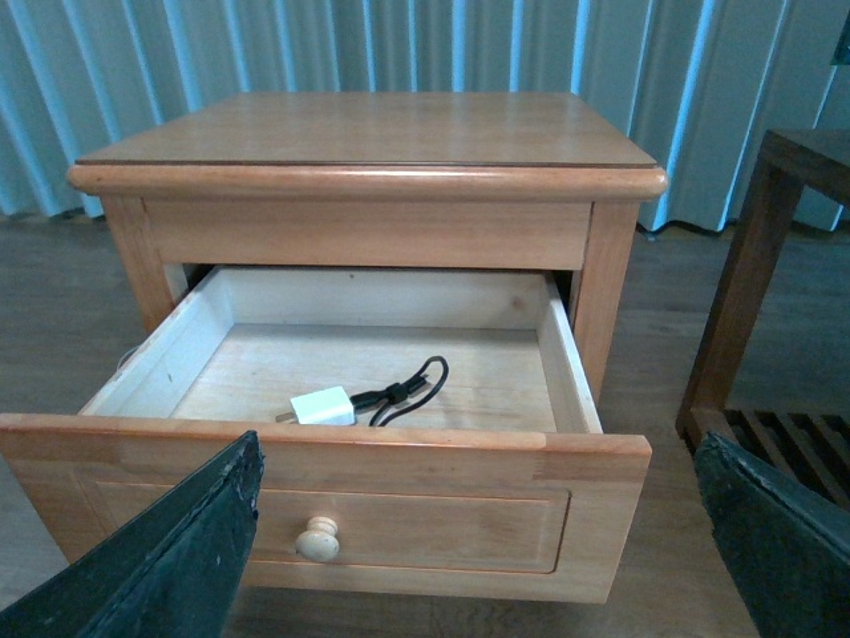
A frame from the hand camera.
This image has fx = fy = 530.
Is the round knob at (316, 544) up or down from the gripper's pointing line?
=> down
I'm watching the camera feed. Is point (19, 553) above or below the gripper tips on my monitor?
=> below
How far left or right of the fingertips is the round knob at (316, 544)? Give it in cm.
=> left 7.2 cm
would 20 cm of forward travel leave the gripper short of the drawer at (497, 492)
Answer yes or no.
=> no
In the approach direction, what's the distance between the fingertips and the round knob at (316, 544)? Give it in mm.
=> 126 mm
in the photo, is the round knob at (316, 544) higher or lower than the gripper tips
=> lower
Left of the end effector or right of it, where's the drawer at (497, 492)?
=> right
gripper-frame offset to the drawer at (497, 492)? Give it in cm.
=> right 3.2 cm, down 16.4 cm, forward 13.7 cm
